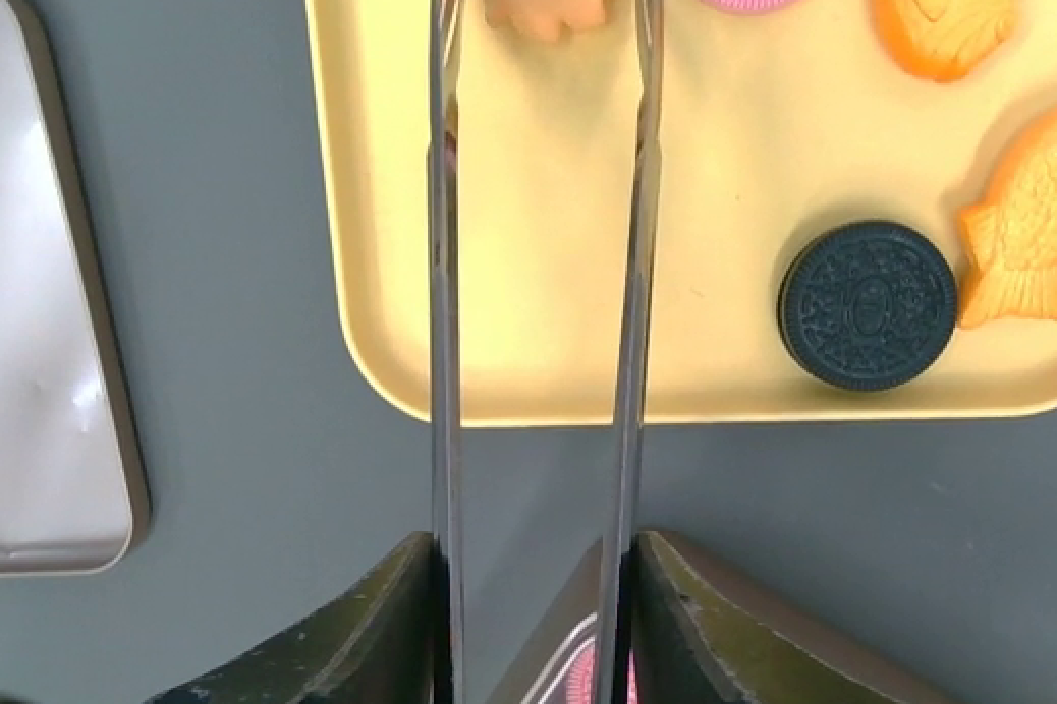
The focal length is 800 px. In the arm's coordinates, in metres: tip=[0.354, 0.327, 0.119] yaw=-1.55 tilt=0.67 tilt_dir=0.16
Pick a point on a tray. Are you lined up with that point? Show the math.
Tray: pixel (21, 473)
Going straight down, the gripper lands at: (572, 438)
Error right in the picture ~ -0.187 m
Error up in the picture ~ -0.018 m
Picture right, in the arm's axes = (cos(yaw), sin(yaw)) = (cos(-1.55), sin(-1.55)) = (0.021, -1.000)
Picture up, in the arm's axes = (-sin(yaw), cos(yaw)) = (1.000, 0.021)
Move = error right * picture right + error up * picture up = -0.187 * (0.021, -1.000) + (-0.018) * (1.000, 0.021) = (-0.022, 0.187) m
New position = tip + move = (0.354, 0.327) + (-0.022, 0.187) = (0.332, 0.514) m
Distance to move = sqrt((-0.022)**2 + 0.187**2) = 0.188 m
Lined up (within 0.02 m)? 0.188 >= 0.02, so no
